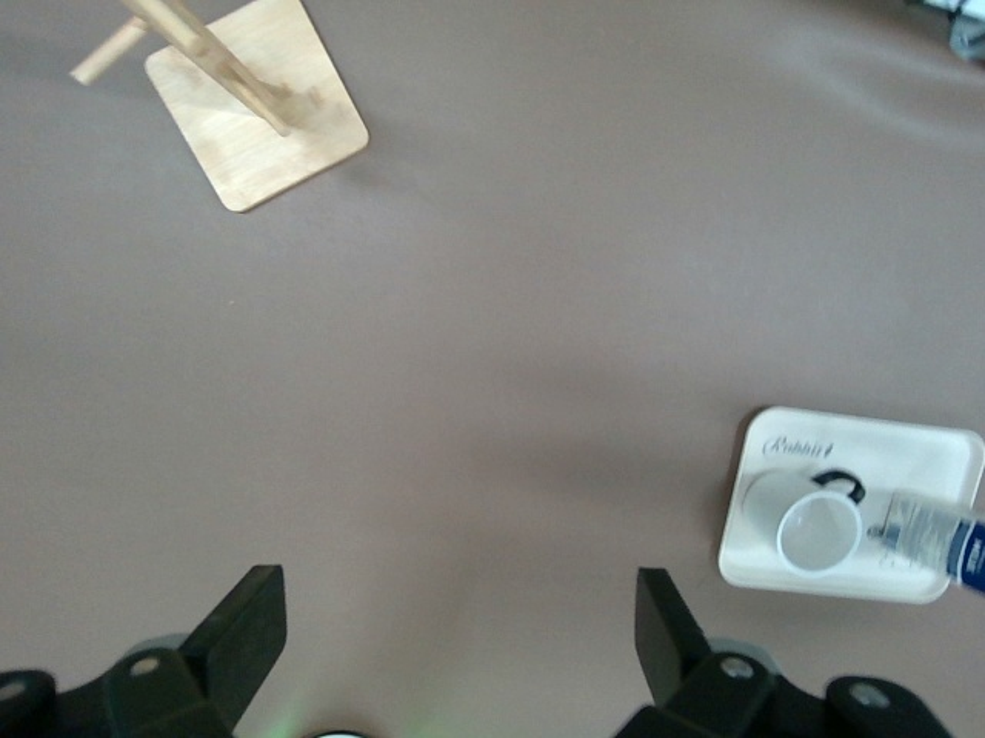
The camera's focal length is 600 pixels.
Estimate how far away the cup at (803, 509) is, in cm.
65.3
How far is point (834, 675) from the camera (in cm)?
76.4
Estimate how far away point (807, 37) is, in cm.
62.5
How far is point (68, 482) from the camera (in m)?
0.635
